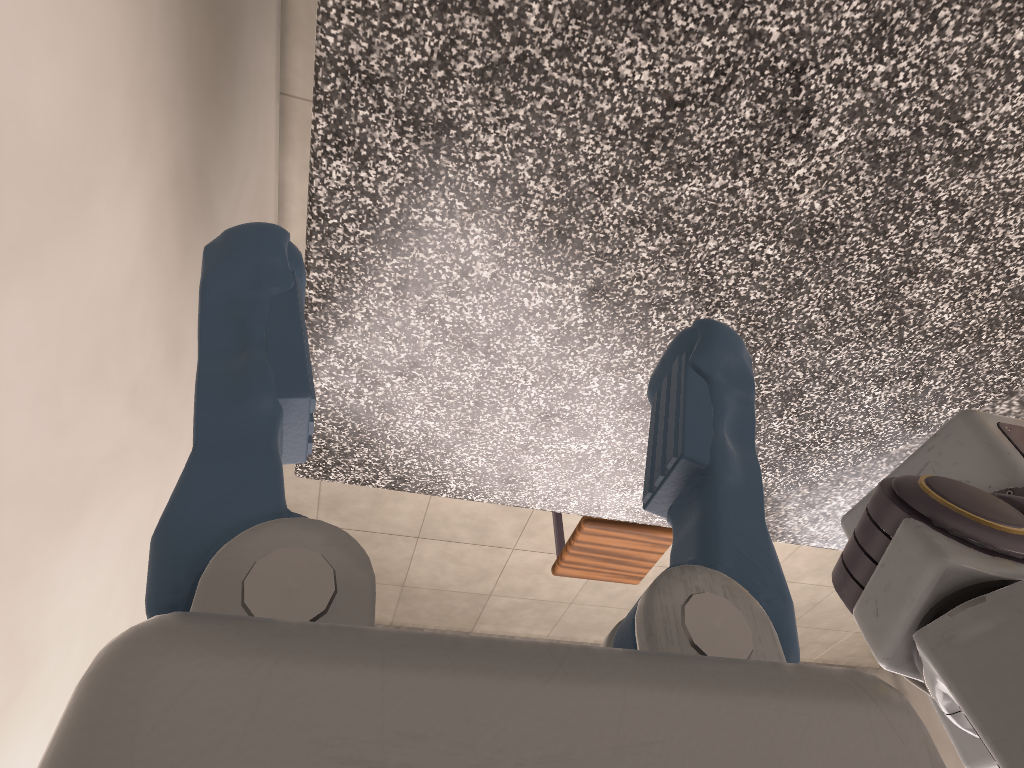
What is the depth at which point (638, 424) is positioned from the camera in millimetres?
1128

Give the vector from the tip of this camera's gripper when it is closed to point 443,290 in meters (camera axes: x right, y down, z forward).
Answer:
(-0.100, -0.128, 0.784)

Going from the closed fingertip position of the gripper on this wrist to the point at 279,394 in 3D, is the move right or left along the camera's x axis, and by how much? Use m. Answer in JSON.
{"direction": "left", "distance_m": 0.028}

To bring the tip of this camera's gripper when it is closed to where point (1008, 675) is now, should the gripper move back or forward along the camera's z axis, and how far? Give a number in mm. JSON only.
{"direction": "forward", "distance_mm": 129}

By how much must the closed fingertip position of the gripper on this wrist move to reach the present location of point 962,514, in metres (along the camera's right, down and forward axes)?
(0.255, 0.087, 0.210)

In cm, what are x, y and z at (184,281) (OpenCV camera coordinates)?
(-61.6, -19.3, 112.0)

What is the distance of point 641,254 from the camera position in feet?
2.873

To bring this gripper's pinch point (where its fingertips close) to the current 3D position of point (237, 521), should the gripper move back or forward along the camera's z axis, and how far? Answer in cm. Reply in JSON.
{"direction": "back", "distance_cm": 5.4}

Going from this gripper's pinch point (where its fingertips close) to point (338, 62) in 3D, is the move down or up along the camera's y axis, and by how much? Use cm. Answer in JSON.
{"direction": "up", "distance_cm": 35.7}

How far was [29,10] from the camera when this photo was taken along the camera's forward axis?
578mm

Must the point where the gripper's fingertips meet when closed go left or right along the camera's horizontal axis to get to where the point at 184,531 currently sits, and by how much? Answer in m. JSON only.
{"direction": "left", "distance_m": 0.032}

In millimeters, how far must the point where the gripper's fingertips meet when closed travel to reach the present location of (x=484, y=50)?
673

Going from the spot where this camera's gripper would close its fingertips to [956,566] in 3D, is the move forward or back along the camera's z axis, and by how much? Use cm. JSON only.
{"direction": "forward", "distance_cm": 17.6}

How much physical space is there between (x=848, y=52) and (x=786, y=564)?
125.32 inches

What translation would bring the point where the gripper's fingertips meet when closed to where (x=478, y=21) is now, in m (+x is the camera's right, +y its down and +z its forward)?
(-0.033, -0.390, 0.542)

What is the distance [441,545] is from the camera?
10.063 feet

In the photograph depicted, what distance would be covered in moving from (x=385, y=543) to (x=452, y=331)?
7.634ft

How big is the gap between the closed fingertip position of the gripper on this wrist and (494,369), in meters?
0.898

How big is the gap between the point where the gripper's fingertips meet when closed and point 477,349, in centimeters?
86.9

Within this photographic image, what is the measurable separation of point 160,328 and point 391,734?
1.180 metres
